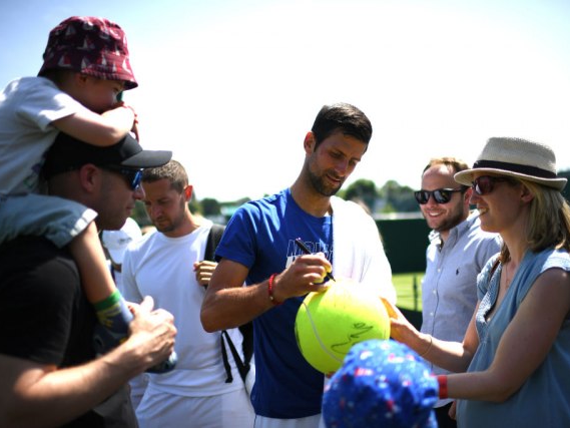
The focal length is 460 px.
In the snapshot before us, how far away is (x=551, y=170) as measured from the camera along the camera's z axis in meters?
2.41

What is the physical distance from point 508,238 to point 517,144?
0.51 m

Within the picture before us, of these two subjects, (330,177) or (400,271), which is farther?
(400,271)

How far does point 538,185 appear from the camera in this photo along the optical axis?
2.39 m

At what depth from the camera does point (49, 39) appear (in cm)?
209

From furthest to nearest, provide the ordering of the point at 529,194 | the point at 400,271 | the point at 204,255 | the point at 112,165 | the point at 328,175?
the point at 400,271 → the point at 204,255 → the point at 328,175 → the point at 529,194 → the point at 112,165

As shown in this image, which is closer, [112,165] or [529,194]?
[112,165]

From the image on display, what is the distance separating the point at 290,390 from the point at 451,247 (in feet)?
7.84

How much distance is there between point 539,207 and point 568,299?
500 mm

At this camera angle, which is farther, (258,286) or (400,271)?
(400,271)

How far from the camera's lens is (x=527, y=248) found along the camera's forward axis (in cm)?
236

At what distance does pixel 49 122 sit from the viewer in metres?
1.86

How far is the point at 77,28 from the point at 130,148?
579 millimetres

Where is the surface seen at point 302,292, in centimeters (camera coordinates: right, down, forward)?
(8, 38, 223)

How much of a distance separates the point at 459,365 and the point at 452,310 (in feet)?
4.35

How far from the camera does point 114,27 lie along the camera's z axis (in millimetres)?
2185

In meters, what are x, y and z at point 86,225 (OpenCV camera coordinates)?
(-0.73, 0.04, 1.71)

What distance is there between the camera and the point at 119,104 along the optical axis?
234cm

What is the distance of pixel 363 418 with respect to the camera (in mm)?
1355

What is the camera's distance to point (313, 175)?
9.65 ft

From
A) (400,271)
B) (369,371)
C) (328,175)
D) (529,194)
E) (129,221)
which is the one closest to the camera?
(369,371)

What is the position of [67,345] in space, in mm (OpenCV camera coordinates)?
(-777, 469, 1669)

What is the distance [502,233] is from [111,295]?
6.65 feet
